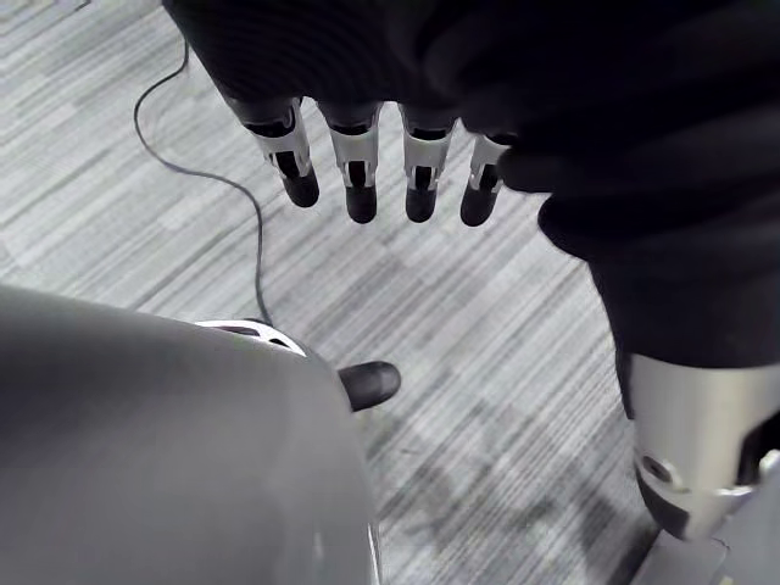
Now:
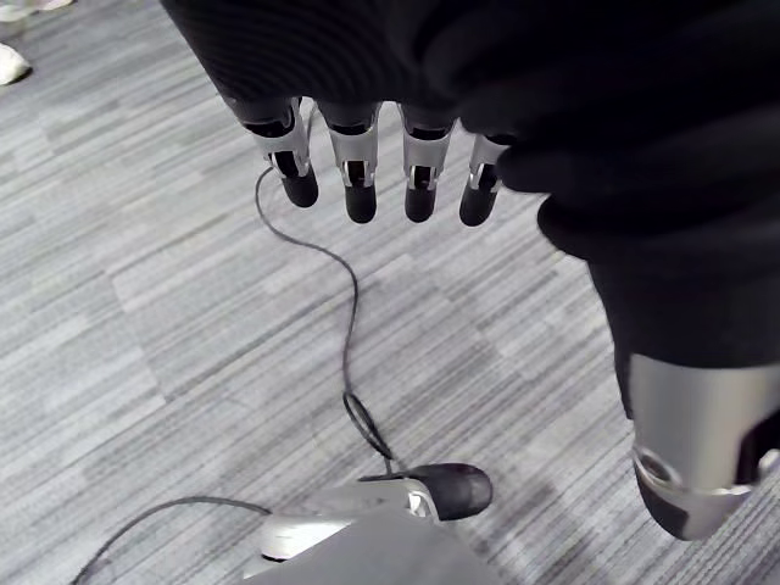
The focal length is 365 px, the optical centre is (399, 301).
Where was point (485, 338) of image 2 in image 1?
[390, 252]
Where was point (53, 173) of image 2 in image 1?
out of view
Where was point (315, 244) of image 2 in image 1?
[210, 173]
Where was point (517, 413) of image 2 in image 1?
[420, 315]
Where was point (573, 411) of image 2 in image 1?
[468, 307]
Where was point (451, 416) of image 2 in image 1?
[362, 325]
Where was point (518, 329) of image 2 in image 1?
[420, 240]
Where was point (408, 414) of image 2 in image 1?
[323, 329]
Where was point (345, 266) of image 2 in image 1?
[246, 193]
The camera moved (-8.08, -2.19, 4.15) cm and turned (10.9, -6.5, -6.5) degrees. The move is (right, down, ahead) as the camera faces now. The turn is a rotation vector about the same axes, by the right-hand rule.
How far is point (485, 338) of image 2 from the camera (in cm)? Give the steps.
Same point in image 1: (390, 252)
Lens distortion: small
With the camera's turn undone = (390, 252) rotated by (-10.9, 6.5, 6.5) degrees = (433, 323)
Disparity in x = 433 - 485 = -52 px
Pixels from centre = 433 - 399 = 34 px
Depth = (focal length * move right - pixels from centre * move ahead) / disparity = (365 * (-8.08) - 34 * 4.15) / (-52) = (-2949.2 - 141.1) / (-52) = -3090.3 / (-52) = 59.4 cm
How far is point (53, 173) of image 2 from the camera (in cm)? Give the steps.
Same point in image 1: out of view, so can't triangulate
Depth ≈ 81.8 cm
